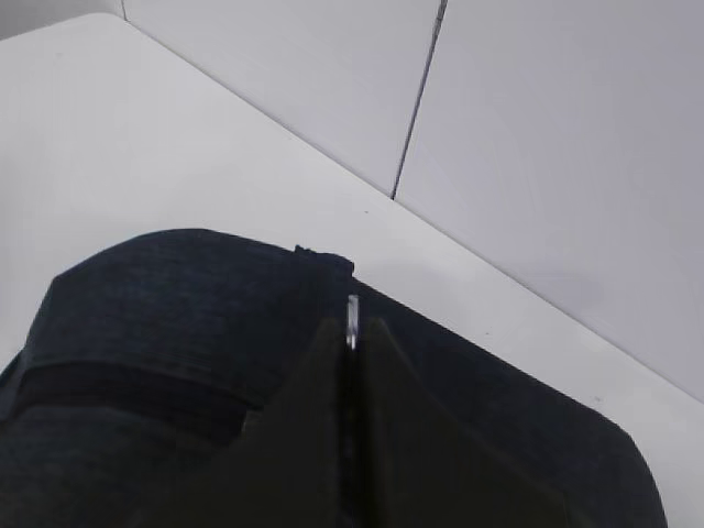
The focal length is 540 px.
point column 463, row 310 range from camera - 18 inches
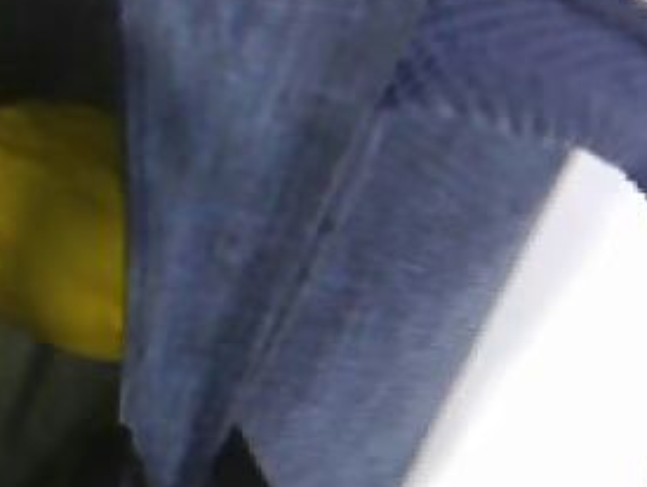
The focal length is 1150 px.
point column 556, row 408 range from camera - 13 inches
